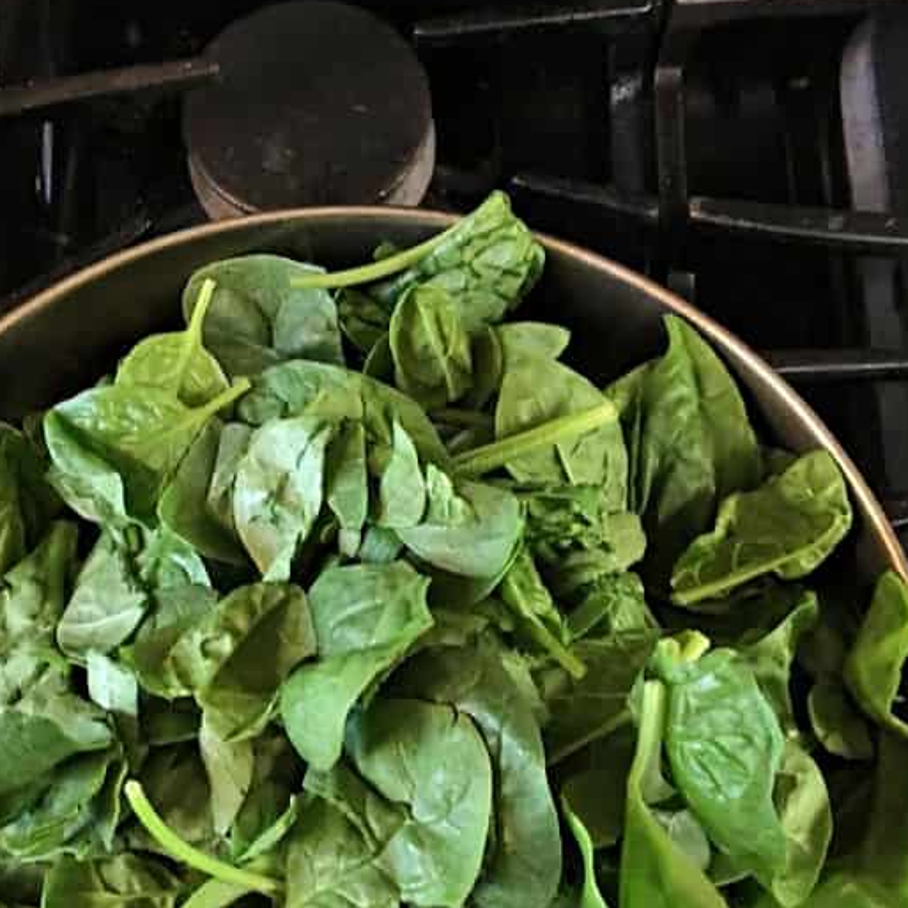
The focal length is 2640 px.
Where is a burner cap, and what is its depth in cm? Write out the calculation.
Position in the image: (310, 114)
Edge pixels: (186, 128), (430, 98)
Apparent size = sqrt((430 - 186)^2 + (128 - 98)^2) = 246 px
Actual size: about 7.3 cm
Depth = focal length * actual size / apparent size = 2640 * 7.3 / 246 = 78.3 cm
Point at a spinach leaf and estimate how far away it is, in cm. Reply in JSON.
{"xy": [668, 868], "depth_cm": 64.2}
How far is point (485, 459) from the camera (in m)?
0.694
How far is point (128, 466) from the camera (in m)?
0.682
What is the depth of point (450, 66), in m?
0.853
